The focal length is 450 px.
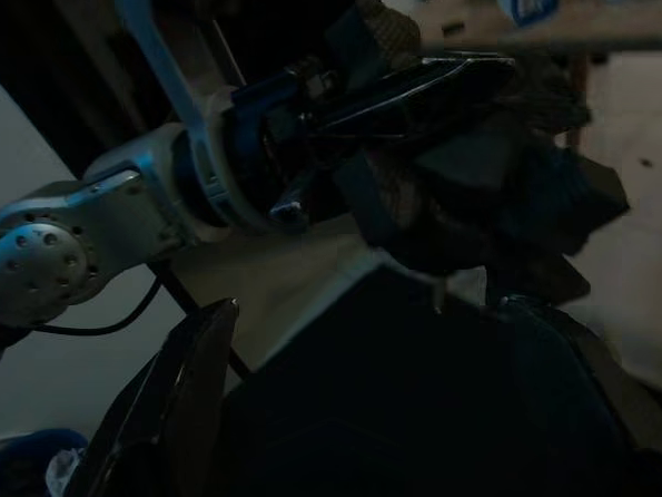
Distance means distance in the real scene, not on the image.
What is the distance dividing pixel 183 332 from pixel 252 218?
0.101 m

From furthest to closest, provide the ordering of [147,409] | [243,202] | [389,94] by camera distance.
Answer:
[243,202]
[389,94]
[147,409]

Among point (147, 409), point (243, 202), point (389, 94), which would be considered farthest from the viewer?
point (243, 202)

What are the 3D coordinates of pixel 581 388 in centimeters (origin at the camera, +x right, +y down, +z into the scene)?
(4.3, 2.4, 7.6)

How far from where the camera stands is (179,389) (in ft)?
0.254

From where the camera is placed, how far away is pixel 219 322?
10.1cm

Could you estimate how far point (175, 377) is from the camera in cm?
7.9

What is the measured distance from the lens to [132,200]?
0.649ft

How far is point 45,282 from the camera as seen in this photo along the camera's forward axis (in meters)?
0.213

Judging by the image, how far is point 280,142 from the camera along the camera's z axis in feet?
0.520

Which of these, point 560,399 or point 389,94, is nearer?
point 560,399

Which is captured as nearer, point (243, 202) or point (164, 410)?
point (164, 410)

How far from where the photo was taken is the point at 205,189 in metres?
0.182

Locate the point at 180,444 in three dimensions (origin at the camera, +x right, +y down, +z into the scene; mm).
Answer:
(-24, 32, 74)

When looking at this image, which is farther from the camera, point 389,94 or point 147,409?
point 389,94

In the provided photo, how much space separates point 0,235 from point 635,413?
0.244 meters

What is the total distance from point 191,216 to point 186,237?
0.039 feet

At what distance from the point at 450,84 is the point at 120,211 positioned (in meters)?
0.151

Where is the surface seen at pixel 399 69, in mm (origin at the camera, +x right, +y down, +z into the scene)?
(21, -55, 137)

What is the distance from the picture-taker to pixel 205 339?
92 millimetres

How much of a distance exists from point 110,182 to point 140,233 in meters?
0.026

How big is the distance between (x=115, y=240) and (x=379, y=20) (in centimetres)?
15.1

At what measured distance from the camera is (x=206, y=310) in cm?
10.4
